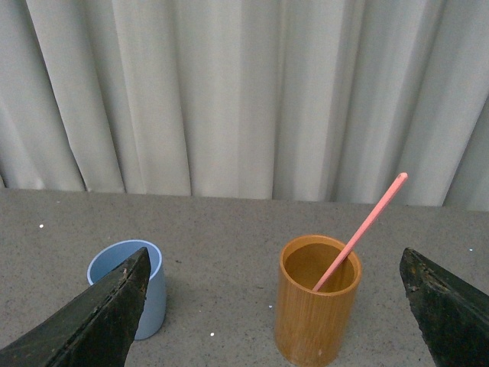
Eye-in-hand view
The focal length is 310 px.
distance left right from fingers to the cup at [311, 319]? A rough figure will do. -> 6 cm right
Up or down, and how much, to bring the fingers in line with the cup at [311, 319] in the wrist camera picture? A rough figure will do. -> 19 cm down
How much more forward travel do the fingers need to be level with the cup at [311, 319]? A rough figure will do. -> 12 cm
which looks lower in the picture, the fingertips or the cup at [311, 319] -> the cup at [311, 319]
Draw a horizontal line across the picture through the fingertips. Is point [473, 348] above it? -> no
